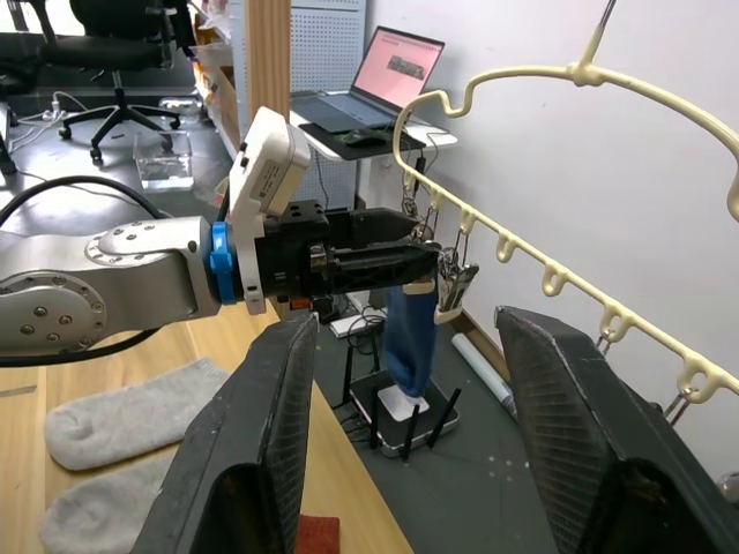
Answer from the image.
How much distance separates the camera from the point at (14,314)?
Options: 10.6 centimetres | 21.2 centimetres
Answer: 21.2 centimetres
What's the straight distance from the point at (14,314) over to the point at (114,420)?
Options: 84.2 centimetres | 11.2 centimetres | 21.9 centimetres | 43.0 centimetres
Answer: 21.9 centimetres
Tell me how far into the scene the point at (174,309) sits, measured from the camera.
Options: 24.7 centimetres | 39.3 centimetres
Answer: 24.7 centimetres
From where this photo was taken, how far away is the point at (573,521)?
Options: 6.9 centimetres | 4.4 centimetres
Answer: 6.9 centimetres
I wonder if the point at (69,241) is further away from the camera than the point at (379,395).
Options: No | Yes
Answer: No
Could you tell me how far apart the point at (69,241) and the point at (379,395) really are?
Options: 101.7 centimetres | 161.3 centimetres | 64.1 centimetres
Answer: 101.7 centimetres
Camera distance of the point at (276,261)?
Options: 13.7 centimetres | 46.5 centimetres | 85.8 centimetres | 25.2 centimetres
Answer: 25.2 centimetres
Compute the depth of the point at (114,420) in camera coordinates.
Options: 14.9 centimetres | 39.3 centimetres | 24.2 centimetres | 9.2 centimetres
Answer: 39.3 centimetres
